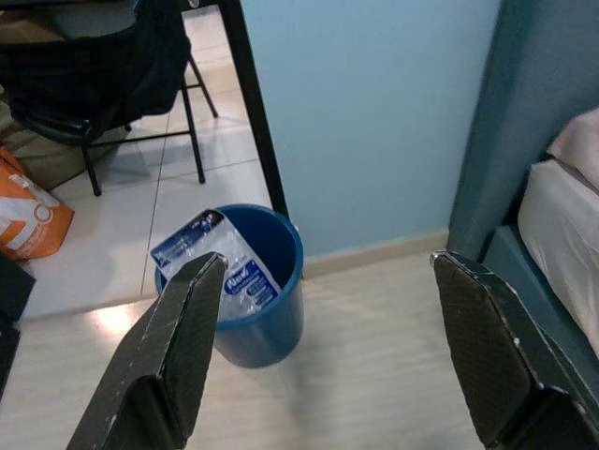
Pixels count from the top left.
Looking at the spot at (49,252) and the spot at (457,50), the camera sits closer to the spot at (457,50).
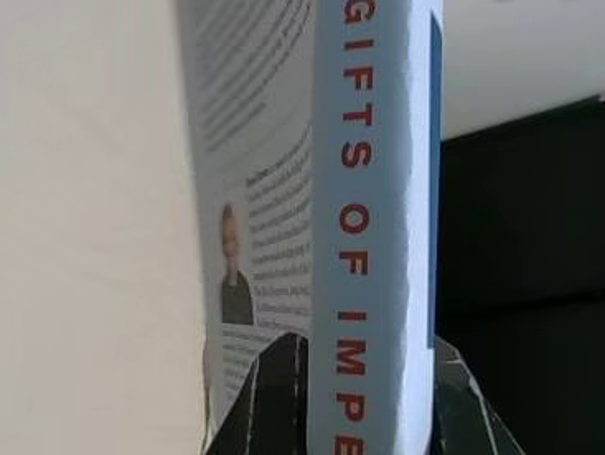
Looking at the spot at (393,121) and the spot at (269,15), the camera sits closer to the spot at (393,121).
